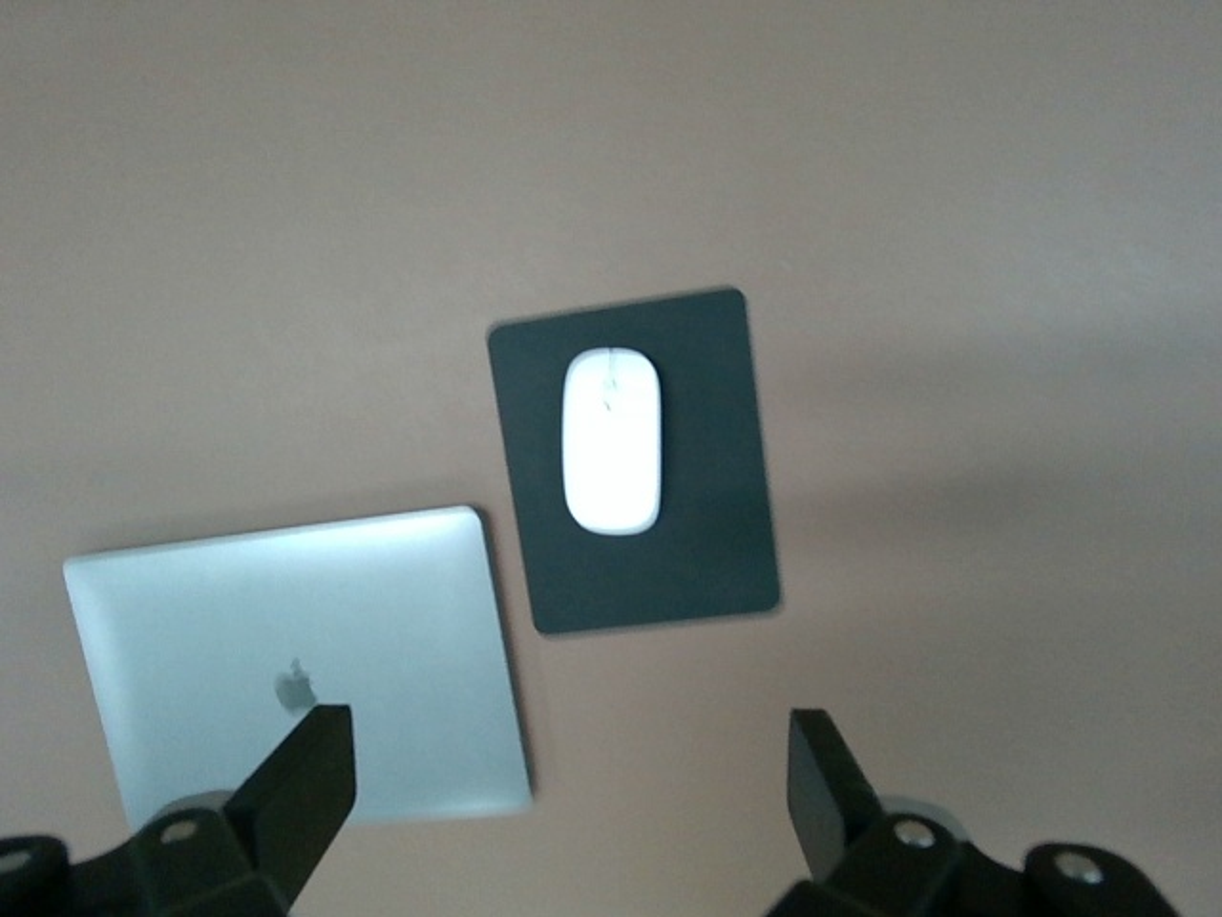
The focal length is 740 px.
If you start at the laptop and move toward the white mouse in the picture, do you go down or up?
up

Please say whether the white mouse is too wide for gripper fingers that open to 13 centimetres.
no

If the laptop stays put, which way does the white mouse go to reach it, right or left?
left

